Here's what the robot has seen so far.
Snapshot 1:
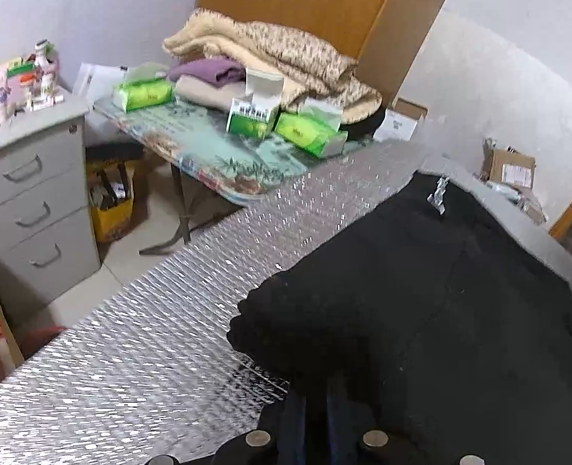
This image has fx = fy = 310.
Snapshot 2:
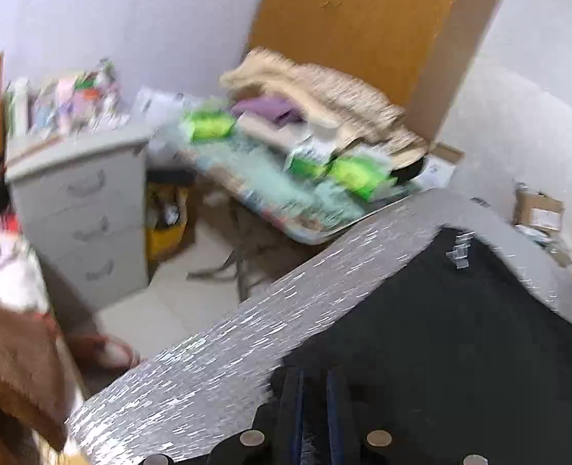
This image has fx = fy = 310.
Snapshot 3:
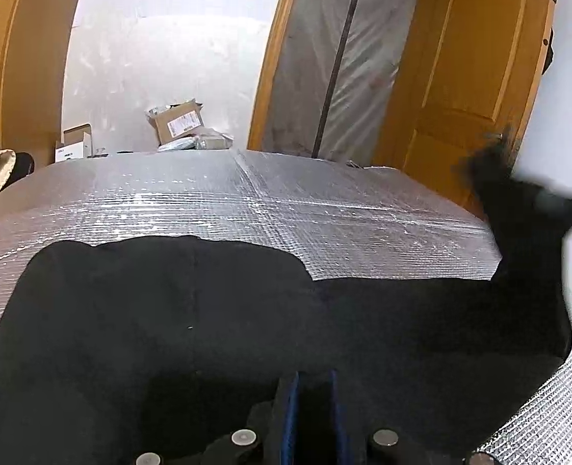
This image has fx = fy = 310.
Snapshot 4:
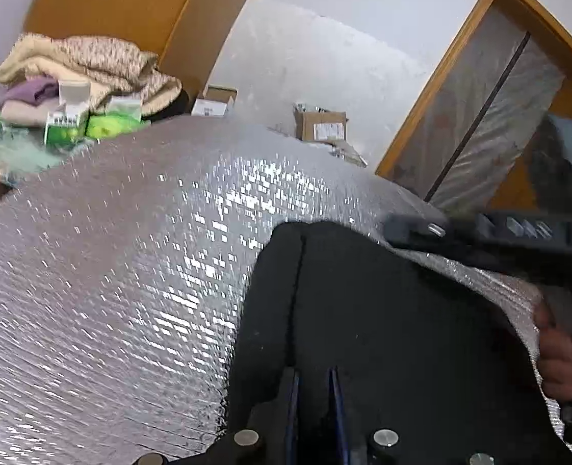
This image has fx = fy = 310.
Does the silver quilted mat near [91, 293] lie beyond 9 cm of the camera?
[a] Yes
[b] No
[a] Yes
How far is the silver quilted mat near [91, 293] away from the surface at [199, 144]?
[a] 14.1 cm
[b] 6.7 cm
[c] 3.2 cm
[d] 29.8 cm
[d] 29.8 cm
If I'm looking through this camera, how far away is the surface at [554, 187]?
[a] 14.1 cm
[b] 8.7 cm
[a] 14.1 cm
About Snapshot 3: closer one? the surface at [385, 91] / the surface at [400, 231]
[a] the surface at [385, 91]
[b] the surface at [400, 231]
[b] the surface at [400, 231]
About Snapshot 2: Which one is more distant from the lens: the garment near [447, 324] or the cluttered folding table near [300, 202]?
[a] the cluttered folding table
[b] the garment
[a] the cluttered folding table
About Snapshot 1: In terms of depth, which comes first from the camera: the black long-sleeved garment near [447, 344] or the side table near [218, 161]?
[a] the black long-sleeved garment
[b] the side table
[a] the black long-sleeved garment
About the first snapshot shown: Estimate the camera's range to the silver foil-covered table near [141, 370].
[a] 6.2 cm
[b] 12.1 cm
[b] 12.1 cm
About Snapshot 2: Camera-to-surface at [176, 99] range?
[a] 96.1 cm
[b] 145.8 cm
[a] 96.1 cm
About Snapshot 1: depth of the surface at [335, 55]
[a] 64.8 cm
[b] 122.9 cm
[a] 64.8 cm
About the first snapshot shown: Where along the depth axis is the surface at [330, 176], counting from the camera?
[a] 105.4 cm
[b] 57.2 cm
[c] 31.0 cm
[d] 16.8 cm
[c] 31.0 cm
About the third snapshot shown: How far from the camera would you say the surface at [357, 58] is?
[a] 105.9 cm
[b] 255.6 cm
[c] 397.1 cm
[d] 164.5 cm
[d] 164.5 cm
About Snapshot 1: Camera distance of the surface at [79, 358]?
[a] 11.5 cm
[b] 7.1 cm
[a] 11.5 cm
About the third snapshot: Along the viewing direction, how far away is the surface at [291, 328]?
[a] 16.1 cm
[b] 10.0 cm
[a] 16.1 cm
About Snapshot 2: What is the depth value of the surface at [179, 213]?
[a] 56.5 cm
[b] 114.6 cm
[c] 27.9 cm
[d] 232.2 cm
[b] 114.6 cm
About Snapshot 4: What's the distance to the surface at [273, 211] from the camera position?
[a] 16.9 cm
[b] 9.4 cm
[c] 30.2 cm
[c] 30.2 cm
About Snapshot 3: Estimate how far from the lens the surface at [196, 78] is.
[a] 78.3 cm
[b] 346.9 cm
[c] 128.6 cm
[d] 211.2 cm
[c] 128.6 cm
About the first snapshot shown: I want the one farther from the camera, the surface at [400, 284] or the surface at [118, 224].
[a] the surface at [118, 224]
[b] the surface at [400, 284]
[a] the surface at [118, 224]
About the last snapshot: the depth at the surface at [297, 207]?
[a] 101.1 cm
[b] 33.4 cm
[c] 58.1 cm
[b] 33.4 cm
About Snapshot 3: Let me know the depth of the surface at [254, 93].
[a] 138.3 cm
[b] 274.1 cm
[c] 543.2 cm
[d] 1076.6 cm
[a] 138.3 cm
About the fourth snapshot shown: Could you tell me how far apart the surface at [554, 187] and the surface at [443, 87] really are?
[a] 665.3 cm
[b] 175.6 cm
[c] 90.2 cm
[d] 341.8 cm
[b] 175.6 cm
